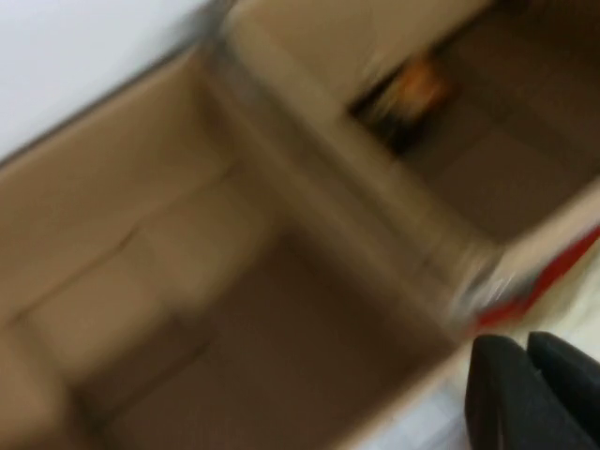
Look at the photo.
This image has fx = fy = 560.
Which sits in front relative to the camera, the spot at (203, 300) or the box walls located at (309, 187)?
The box walls located at (309, 187)
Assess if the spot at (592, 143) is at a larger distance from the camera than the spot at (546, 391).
Yes
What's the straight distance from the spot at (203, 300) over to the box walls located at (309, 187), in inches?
~4.6 inches
